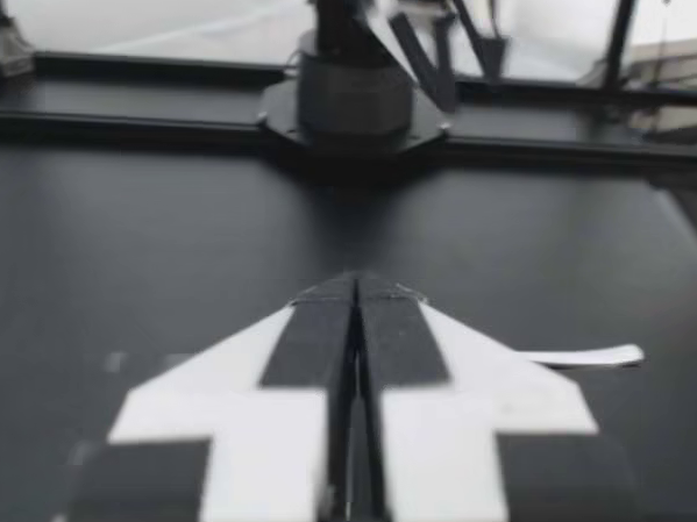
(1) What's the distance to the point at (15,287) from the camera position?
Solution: 22.2 in
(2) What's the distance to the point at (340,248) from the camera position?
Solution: 24.4 in
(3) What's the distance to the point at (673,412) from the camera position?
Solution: 19.1 in
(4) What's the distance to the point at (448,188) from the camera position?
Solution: 27.7 in
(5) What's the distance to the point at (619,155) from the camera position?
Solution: 29.8 in
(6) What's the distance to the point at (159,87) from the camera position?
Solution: 33.7 in
